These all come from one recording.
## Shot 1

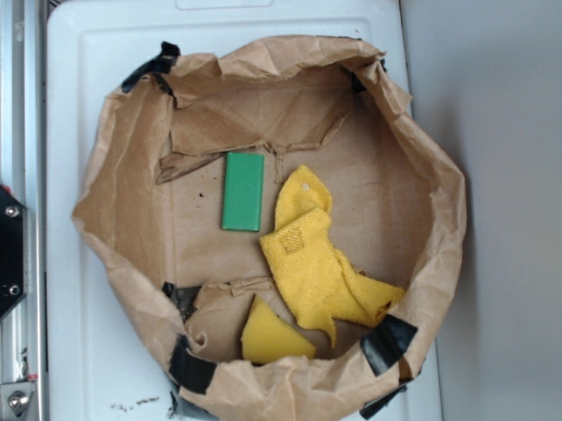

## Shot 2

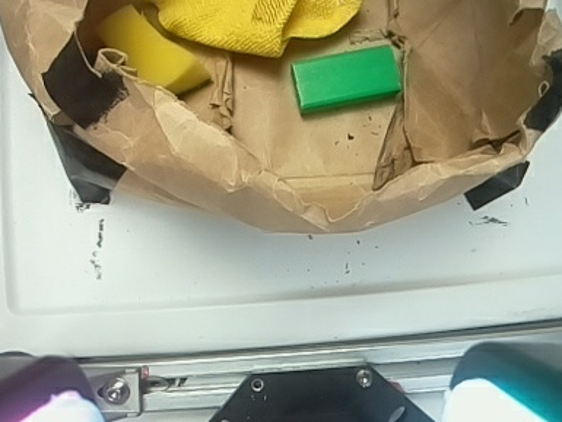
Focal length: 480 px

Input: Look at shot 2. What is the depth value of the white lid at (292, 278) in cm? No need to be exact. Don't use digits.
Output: Twenty-nine centimetres.
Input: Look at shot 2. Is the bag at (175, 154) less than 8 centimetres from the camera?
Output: No.
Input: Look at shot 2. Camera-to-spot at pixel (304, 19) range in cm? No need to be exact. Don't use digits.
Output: Twenty-nine centimetres.
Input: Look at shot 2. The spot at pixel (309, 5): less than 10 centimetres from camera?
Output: No.
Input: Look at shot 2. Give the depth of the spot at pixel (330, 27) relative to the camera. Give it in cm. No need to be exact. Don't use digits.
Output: Thirty centimetres.
